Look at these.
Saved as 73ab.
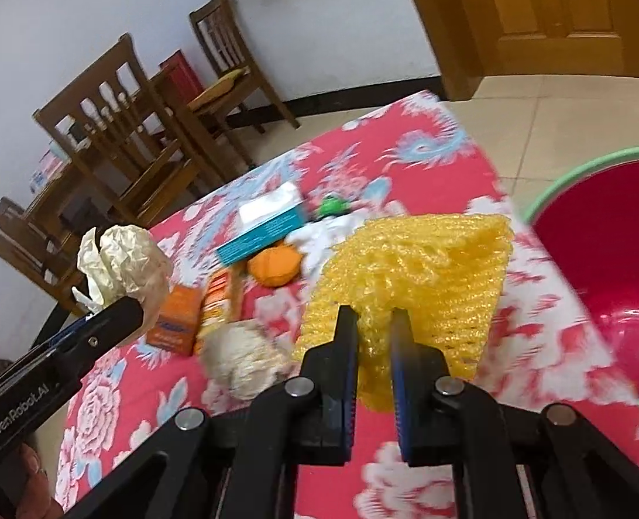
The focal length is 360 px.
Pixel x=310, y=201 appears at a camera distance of three hundred seventy-six millimetres.
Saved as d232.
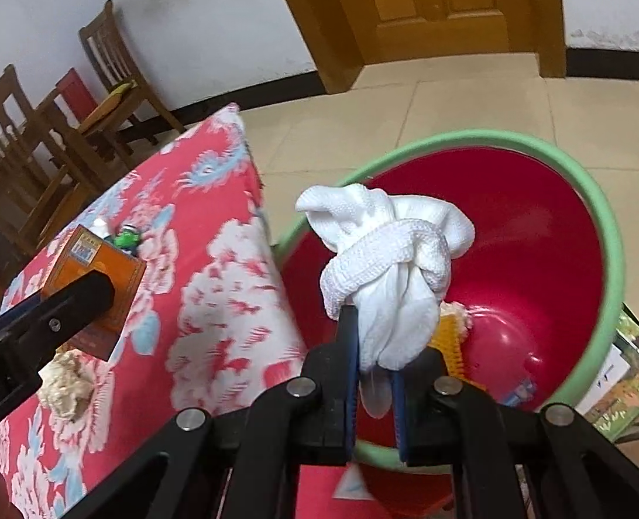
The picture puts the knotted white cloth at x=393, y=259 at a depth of one hundred eleven millimetres.
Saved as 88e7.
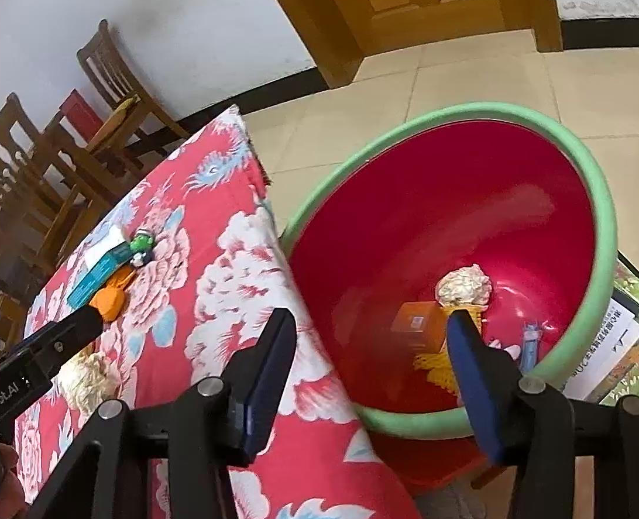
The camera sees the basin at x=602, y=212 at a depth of one hundred forty-nine millimetres.
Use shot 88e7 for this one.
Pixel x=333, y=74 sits one thousand three hundred ninety-six millimetres from the camera.
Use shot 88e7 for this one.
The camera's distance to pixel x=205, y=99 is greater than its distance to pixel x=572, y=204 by one thousand five hundred forty-five millimetres.
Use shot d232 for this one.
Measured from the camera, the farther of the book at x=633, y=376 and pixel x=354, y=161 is pixel x=354, y=161.
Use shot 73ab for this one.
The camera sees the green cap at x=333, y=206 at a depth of three hundred twenty-four millimetres.
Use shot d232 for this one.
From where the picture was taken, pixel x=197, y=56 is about one thousand five hundred fifteen millimetres away.
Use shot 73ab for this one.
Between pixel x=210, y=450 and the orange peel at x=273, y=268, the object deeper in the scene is the orange peel at x=273, y=268.
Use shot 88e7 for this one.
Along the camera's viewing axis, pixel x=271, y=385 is ninety-four millimetres out.
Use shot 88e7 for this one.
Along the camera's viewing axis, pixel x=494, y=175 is two hundred eighty-four millimetres out.
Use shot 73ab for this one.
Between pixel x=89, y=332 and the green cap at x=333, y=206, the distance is two hundred thirty-two millimetres.
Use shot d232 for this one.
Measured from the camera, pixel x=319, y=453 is seventy-one millimetres away.
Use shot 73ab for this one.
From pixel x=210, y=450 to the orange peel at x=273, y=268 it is two hundred thirty-eight millimetres.
